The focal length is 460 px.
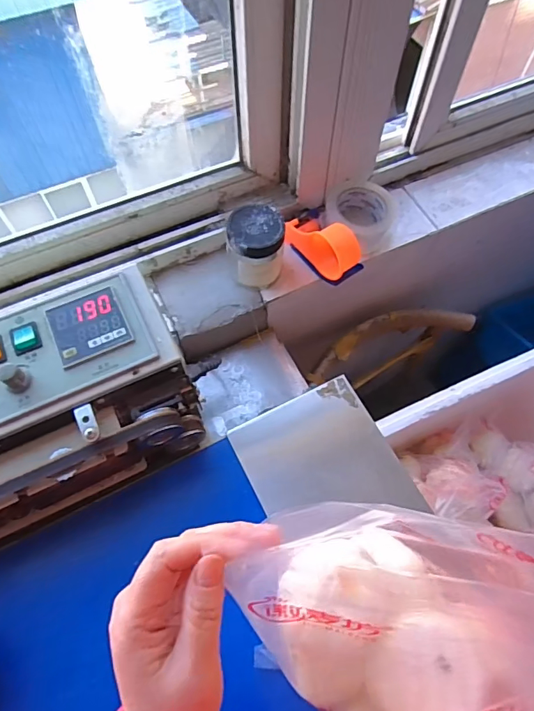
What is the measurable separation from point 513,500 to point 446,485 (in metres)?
0.19

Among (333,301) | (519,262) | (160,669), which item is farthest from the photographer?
(519,262)

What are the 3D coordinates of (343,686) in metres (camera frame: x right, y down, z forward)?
(0.055, 0.237, 0.327)

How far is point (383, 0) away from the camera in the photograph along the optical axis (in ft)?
1.76

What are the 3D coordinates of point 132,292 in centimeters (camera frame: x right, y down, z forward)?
(-13.9, -6.5, 47.3)

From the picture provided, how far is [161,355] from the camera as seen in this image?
44.6 centimetres

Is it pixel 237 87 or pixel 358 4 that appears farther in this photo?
pixel 237 87

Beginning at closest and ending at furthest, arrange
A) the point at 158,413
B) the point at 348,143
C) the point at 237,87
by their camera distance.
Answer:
the point at 158,413
the point at 237,87
the point at 348,143

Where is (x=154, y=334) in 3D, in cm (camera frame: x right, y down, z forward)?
(-11.2, -2.1, 45.2)

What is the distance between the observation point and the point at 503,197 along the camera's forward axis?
0.82 metres

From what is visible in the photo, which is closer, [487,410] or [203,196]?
[203,196]

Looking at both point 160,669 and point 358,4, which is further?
point 358,4

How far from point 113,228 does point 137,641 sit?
600mm

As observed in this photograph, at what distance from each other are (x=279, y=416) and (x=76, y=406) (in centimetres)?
22.4

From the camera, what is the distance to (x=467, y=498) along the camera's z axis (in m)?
0.69

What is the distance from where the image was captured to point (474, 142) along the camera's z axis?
84.9 cm

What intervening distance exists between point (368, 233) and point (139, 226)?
35.7 centimetres

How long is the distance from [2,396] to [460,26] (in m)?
0.74

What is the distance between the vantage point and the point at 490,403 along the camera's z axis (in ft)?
2.93

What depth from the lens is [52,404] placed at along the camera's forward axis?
1.376 feet

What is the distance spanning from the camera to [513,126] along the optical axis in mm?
866

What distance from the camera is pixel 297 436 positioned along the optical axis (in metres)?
0.54

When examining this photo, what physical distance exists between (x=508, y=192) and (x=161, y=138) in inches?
24.05
